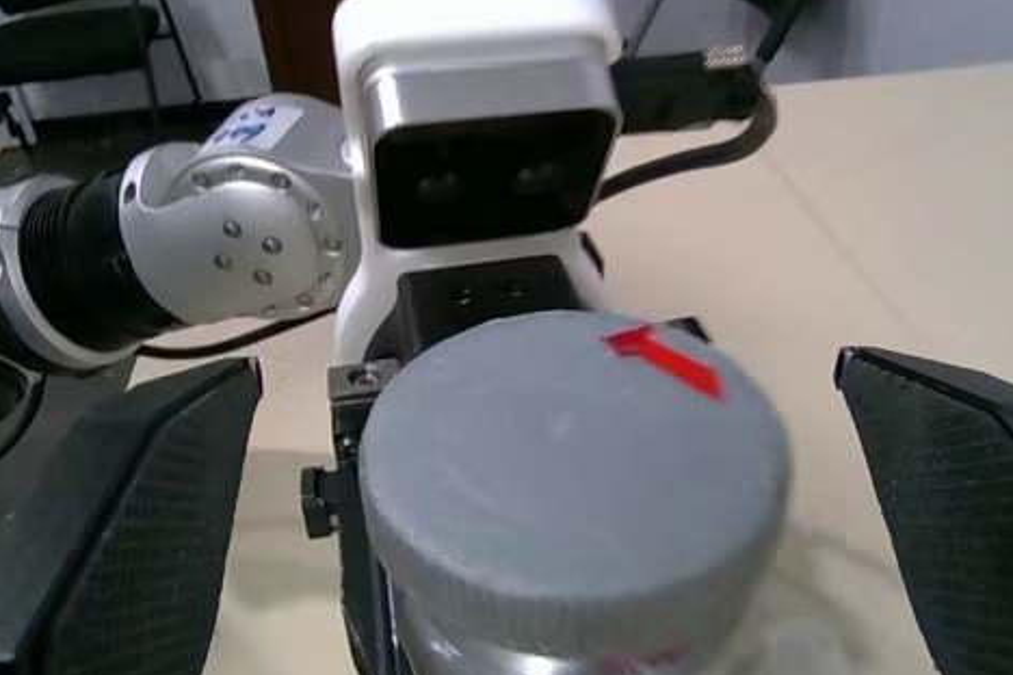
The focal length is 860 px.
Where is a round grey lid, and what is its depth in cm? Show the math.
Position in the image: (570, 503)
Edges: (362, 483), (786, 483)
Size in the image = 786 - 362 = 424 px
Actual size ≈ 4.1 cm
Distance from the camera = focal length × actual size / size in the image = 860 × 4.1 / 424 = 8.3 cm
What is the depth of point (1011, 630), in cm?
7.2
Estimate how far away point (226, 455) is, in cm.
8.8
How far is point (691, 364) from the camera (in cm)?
9.4
